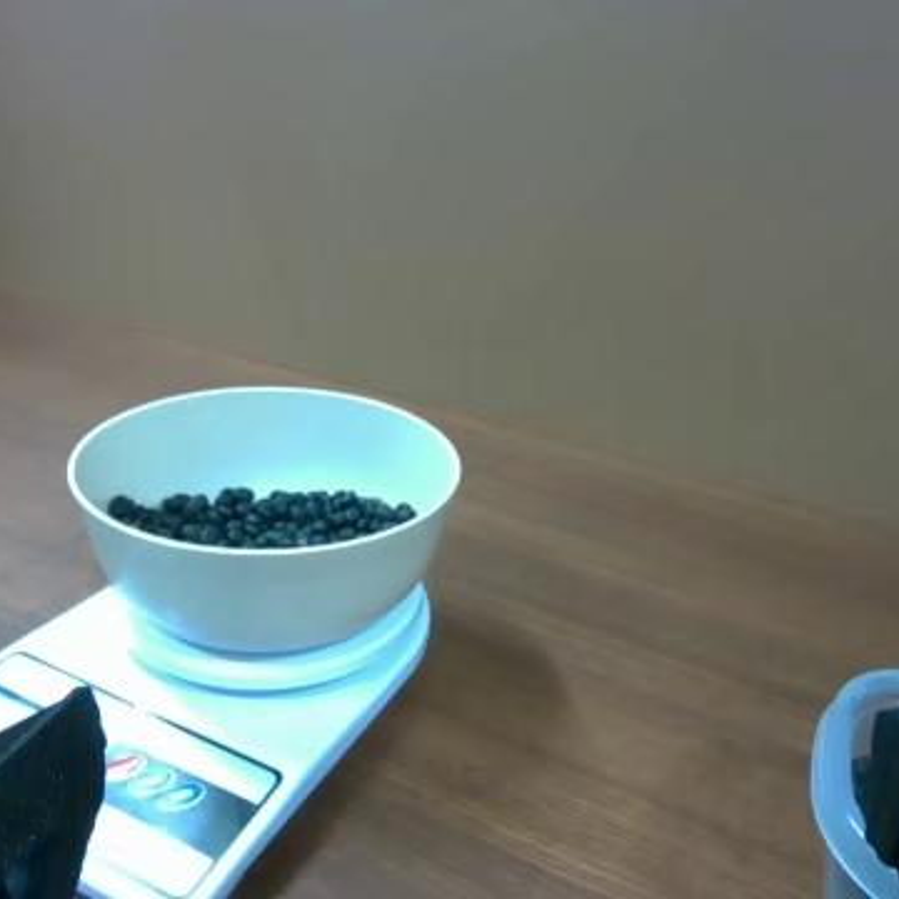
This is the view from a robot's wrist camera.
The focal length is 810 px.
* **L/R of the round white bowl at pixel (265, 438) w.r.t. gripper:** Left
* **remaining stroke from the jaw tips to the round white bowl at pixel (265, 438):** 32.4 cm
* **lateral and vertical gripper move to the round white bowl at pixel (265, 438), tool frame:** Left: 12.7 cm / down: 10.4 cm
